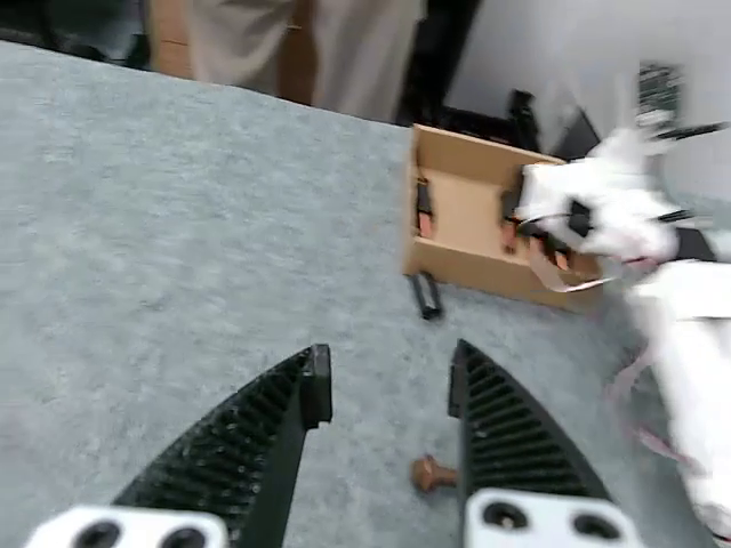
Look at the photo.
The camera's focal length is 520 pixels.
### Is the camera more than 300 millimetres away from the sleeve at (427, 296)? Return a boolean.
true

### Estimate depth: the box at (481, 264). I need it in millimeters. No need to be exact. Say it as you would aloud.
three hundred ninety millimetres

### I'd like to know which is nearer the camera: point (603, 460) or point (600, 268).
point (603, 460)

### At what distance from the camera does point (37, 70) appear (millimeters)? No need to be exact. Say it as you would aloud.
five hundred eight millimetres

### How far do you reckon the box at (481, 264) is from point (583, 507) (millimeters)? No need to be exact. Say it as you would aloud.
three hundred twenty-four millimetres

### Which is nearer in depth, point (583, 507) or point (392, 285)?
point (583, 507)

